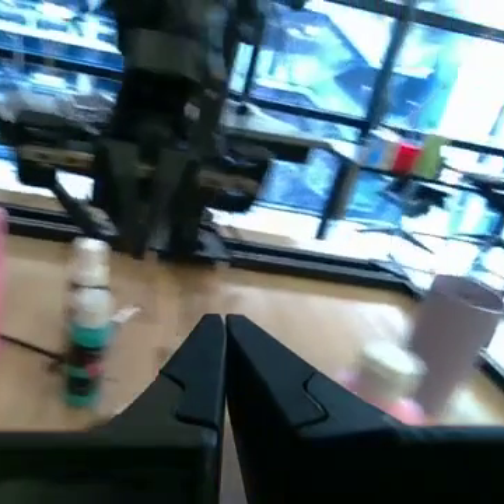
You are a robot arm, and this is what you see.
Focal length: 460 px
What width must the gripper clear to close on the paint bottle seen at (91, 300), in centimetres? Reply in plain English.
That'd be about 2.7cm.
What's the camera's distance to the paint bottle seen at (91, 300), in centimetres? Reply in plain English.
It's roughly 35.3cm from the lens.
